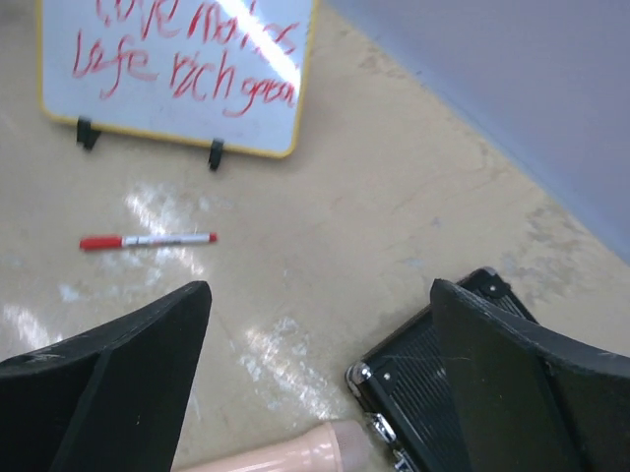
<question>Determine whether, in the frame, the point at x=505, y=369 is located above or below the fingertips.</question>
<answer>below</answer>
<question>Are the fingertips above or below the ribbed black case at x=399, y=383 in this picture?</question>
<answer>above</answer>
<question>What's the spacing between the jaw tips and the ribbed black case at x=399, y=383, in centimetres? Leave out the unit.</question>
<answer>25.2</answer>
